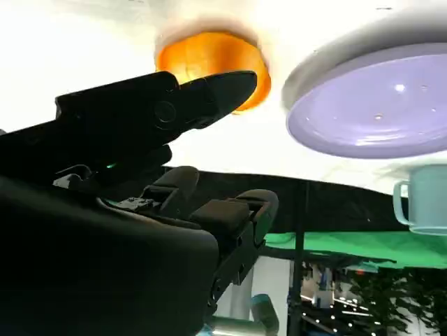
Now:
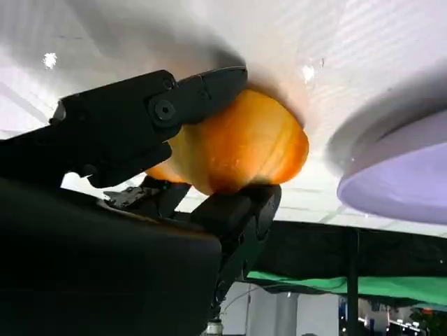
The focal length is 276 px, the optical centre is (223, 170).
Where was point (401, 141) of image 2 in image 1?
[322, 80]
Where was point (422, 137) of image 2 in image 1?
[331, 76]
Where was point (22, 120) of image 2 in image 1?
[54, 59]
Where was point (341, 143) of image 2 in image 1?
[291, 90]
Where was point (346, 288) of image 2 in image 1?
[294, 245]
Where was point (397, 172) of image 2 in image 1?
[327, 115]
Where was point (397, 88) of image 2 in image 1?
[322, 50]
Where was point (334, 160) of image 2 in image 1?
[287, 106]
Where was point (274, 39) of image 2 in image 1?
[255, 12]
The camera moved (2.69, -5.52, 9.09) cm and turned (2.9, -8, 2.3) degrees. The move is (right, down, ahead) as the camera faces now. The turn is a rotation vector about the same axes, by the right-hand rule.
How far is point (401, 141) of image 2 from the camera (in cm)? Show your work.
Match in image 1: (322, 80)
Lens distortion: small
Corrected for the turn = (322, 80) rotated by (-2.9, 8, -2.3) degrees = (362, 85)
Shift in y = 85 − 141 = -56 px
Pixels from centre = 85 − 170 = -85 px
Depth = (focal length × move down − pixels from centre × move ahead) ÷ shift = (276 × (-5.52) − (-85) × 9.09) ÷ (-56) = (-1523.52 − (-772.65)) ÷ (-56) = -750.87 ÷ (-56) = 13.4 cm
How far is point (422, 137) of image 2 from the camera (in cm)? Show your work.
Match in image 1: (331, 76)
Lens distortion: small
Corrected for the turn = (331, 76) rotated by (-2.9, 8, -2.3) degrees = (372, 80)
Shift in y = 80 − 137 = -57 px
Pixels from centre = 80 − 170 = -90 px
Depth = (focal length × move down − pixels from centre × move ahead) ÷ shift = (276 × (-5.52) − (-90) × 9.09) ÷ (-57) = (-1523.52 − (-818.1)) ÷ (-57) = -705.42 ÷ (-57) = 12.4 cm
